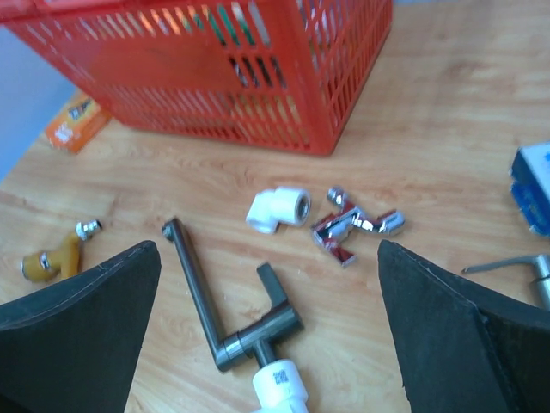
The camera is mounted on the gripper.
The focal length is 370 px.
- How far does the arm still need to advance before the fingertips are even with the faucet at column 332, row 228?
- 5.1 in
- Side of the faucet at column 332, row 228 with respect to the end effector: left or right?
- Right
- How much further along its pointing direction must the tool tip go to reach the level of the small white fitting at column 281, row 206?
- 6.3 in
